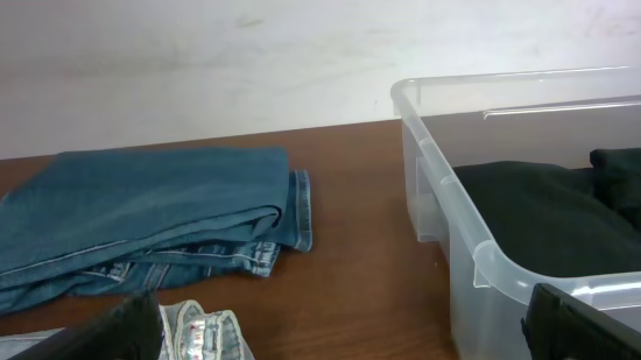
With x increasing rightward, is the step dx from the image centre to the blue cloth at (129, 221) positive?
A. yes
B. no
B.
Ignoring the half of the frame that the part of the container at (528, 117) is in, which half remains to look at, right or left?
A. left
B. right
A.
